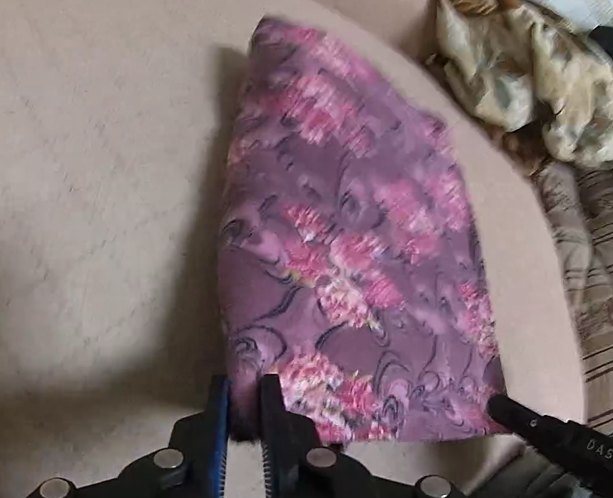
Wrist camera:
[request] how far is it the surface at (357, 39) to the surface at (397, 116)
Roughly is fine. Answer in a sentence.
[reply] distance from the surface at (357, 39) to the surface at (397, 116) is roughly 31 cm
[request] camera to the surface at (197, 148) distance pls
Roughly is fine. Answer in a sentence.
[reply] The surface at (197, 148) has a depth from the camera of 23 cm.
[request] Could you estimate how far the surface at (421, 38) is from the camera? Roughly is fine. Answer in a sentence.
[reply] Looking through the camera, the surface at (421, 38) is about 62 cm away.
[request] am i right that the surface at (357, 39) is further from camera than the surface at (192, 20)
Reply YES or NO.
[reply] YES
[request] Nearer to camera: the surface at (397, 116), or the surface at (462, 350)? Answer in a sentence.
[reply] Of the surface at (397, 116) and the surface at (462, 350), the camera is closer to the surface at (462, 350).
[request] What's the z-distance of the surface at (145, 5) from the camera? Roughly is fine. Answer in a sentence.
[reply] As far as I can tell, the surface at (145, 5) is 28 cm from the camera.
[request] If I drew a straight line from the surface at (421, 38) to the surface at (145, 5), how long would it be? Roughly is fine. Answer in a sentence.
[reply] In the real scene, the surface at (421, 38) and the surface at (145, 5) are separated by 55 cm, point to point.
